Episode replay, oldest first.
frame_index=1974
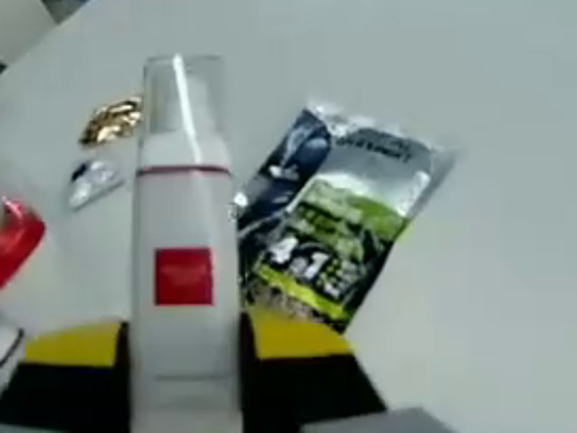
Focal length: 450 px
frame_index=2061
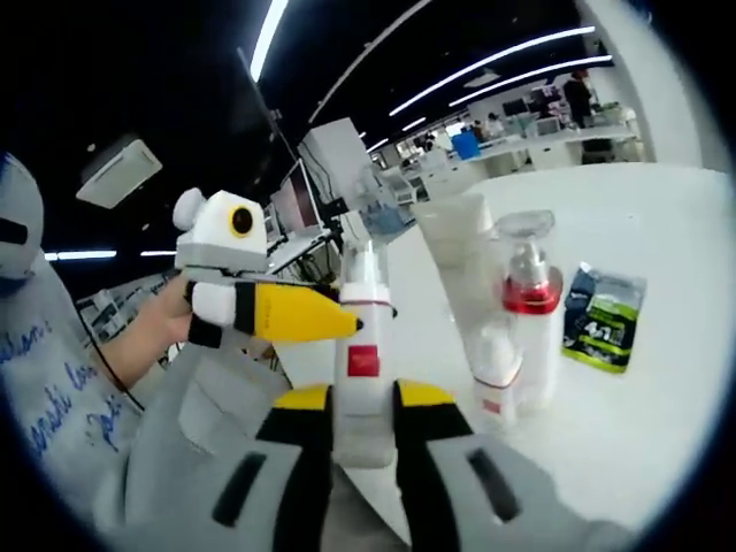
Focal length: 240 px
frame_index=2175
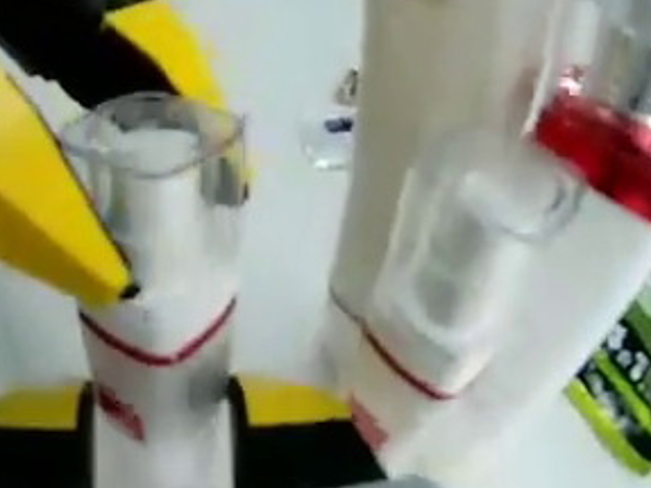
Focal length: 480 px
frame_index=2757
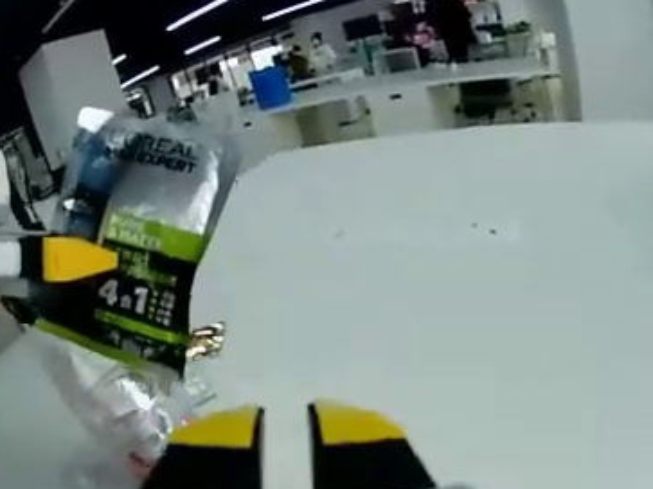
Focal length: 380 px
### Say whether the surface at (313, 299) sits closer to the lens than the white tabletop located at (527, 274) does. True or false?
False.

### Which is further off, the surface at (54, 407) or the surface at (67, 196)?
surface at (54, 407)

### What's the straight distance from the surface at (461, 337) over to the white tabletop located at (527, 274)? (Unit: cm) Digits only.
11.8

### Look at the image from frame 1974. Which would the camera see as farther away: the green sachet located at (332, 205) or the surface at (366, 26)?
surface at (366, 26)

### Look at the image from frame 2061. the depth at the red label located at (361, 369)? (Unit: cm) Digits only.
10.5

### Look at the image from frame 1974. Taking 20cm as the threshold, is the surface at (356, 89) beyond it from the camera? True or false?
True.

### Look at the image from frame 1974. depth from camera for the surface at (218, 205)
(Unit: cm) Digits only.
11.8

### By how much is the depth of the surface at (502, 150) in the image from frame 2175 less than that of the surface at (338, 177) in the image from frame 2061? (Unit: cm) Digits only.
427.1

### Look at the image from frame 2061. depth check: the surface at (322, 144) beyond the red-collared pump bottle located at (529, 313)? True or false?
True.

